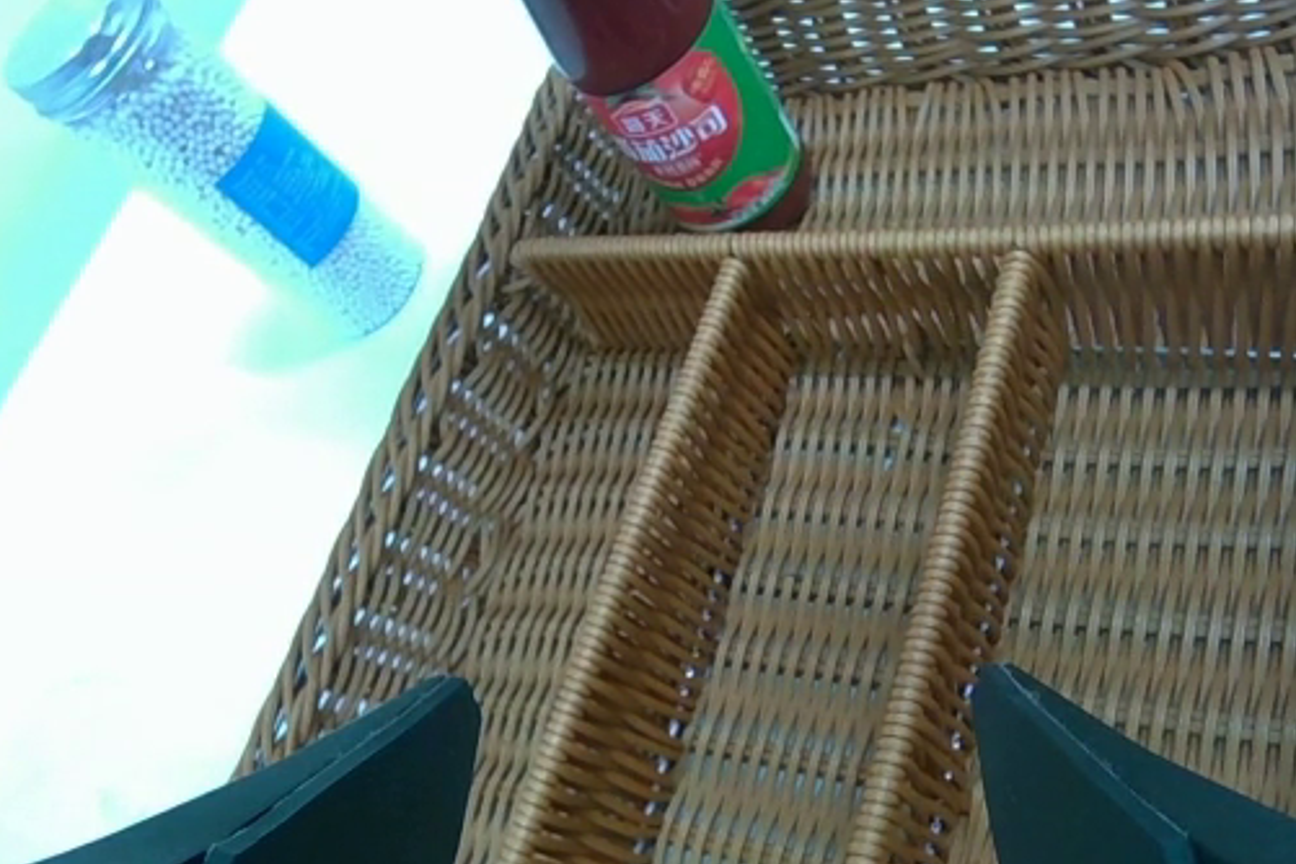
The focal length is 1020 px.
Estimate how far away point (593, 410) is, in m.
0.36
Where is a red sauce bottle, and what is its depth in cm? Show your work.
Location: (629, 11)
Endpoints: (589, 107), (735, 28)
Apparent size = sqrt((735 - 589)^2 + (107 - 28)^2) = 166 px
Actual size ≈ 4.9 cm
Distance = focal length * actual size / apparent size = 1020 * 4.9 / 166 = 30.1 cm
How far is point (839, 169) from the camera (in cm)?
36.1
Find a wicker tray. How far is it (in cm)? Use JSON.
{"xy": [1111, 391], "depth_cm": 28.4}
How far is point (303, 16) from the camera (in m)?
0.61
